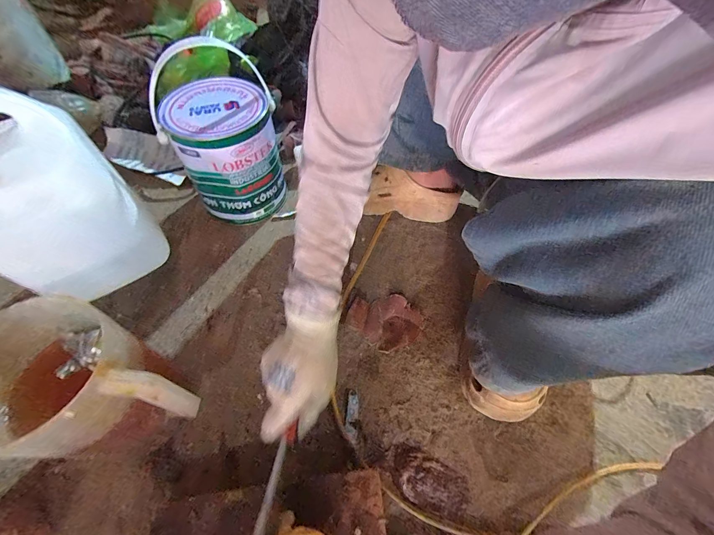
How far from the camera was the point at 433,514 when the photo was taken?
1.316 ft

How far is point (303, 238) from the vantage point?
35.5 cm

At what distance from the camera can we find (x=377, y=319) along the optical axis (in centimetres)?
52.5

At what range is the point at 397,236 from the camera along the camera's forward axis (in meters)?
0.617

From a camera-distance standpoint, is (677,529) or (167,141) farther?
(167,141)

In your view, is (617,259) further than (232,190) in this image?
No

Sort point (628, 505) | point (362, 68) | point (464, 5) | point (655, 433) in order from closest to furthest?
point (464, 5), point (628, 505), point (362, 68), point (655, 433)

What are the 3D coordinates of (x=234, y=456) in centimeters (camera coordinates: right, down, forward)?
(-16.1, 24.9, 42.3)

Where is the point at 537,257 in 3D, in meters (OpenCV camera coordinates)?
(0.126, -0.007, 0.223)

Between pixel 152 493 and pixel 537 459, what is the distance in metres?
0.505

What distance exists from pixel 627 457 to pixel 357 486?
0.382 meters

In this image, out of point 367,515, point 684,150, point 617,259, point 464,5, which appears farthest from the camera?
point 367,515

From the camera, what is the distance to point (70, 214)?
39.1 centimetres

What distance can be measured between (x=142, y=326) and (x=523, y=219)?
1.815 feet

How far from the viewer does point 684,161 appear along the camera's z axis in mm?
130

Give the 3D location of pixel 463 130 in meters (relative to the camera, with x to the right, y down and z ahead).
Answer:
(0.065, -0.084, 0.196)

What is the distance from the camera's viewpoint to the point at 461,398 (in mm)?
475

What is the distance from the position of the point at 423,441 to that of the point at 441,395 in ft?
0.228

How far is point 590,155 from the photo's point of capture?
0.516 ft

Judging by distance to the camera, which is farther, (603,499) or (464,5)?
(603,499)

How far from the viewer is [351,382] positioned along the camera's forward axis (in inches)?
18.84

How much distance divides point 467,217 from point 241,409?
0.520m

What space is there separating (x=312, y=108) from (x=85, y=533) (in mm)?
546
